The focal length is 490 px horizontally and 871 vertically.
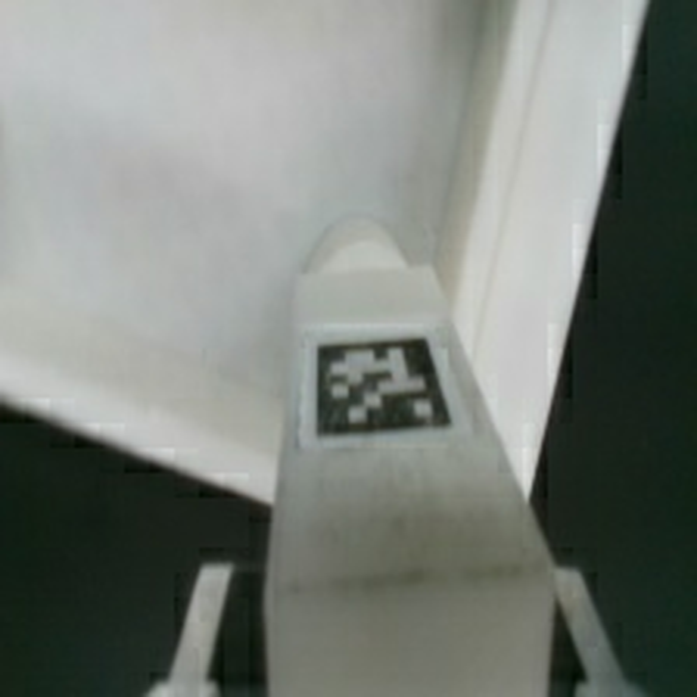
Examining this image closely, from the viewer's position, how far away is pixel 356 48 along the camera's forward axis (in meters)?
0.14

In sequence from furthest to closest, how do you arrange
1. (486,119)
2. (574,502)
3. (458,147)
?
(574,502) > (458,147) > (486,119)

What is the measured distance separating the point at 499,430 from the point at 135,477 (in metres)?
0.11

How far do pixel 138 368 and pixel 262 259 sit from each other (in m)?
0.04

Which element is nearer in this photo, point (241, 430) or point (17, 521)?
point (241, 430)

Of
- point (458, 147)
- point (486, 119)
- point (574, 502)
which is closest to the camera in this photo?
point (486, 119)

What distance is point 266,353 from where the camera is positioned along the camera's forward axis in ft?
0.48

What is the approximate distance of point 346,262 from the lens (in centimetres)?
13.0

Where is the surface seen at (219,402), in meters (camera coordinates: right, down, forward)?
(-0.036, 0.009, 0.133)

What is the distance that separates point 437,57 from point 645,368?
87 mm

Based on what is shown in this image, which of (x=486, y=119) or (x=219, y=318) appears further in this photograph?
(x=219, y=318)

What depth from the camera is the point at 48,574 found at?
15.1 cm

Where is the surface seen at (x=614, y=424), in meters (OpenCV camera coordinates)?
(0.083, 0.015, 0.157)

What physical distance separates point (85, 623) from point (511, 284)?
0.459ft

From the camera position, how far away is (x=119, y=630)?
0.16 m

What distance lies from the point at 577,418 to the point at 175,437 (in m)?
0.12

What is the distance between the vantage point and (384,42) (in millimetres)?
135

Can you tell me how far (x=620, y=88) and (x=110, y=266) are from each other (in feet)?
0.44

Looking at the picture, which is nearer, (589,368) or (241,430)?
(241,430)

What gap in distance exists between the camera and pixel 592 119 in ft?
0.37

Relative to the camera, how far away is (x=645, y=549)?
165mm

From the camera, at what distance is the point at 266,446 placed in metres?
0.13

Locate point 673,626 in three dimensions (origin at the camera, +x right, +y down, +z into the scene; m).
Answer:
(0.111, 0.056, 0.171)
